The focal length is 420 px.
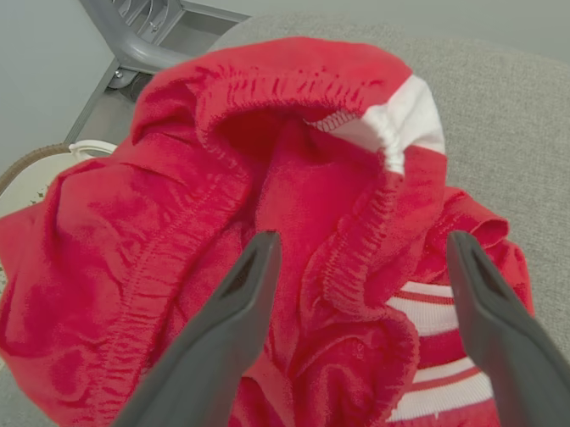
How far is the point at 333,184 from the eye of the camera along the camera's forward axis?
143 millimetres

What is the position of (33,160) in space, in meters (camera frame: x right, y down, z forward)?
(-0.315, -0.067, 0.573)

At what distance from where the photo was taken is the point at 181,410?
0.213 ft

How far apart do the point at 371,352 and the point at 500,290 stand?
7.9 cm

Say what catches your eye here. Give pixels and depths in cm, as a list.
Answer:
- crumpled red garment (164, 268): 14.6 cm

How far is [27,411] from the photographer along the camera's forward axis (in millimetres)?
228

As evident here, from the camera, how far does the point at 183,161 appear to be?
0.526 feet

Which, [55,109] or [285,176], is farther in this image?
[55,109]

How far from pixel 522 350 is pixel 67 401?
0.445ft

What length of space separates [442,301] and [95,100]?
27.30 inches

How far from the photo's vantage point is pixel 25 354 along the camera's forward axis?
5.66 inches

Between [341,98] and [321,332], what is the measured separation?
0.273 feet

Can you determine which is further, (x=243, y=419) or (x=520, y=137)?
(x=520, y=137)

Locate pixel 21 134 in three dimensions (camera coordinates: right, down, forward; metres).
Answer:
(-0.341, -0.104, 0.593)

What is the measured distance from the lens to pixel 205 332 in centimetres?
7.6

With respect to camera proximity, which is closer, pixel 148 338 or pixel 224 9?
pixel 148 338

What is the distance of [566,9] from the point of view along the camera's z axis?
49.3 centimetres

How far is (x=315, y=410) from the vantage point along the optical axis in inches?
5.63
